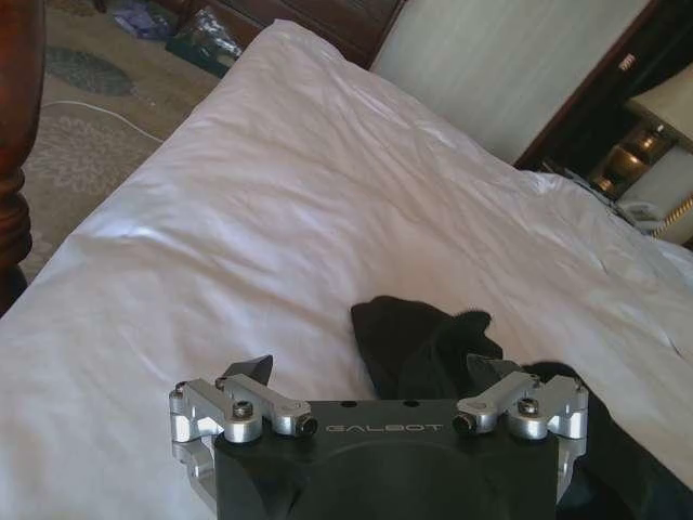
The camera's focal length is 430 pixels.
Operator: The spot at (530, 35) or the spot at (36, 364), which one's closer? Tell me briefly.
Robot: The spot at (36, 364) is in front.
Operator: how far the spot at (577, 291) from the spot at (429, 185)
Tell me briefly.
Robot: Straight line: 36.9 cm.
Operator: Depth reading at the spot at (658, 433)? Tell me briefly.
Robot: About 58.8 cm from the camera.
